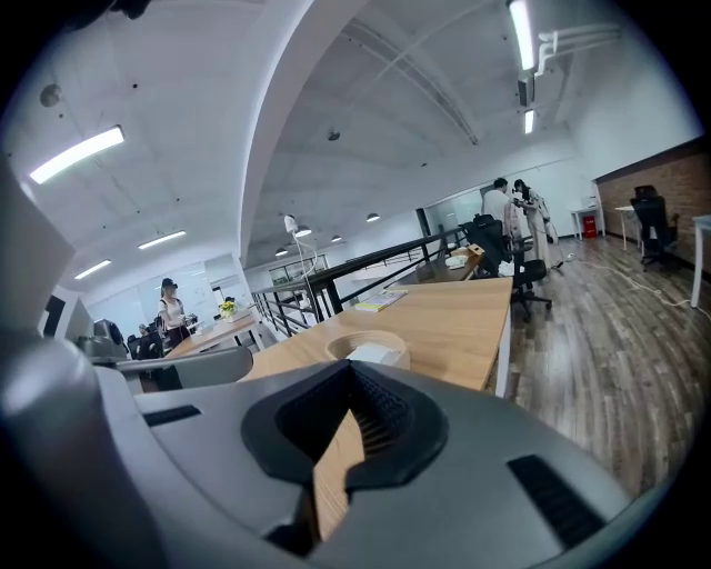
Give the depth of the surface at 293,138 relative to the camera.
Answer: 2.35 meters
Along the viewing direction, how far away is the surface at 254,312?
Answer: 4.64 meters
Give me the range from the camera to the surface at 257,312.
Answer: 4.67 meters
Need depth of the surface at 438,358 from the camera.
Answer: 0.35 meters
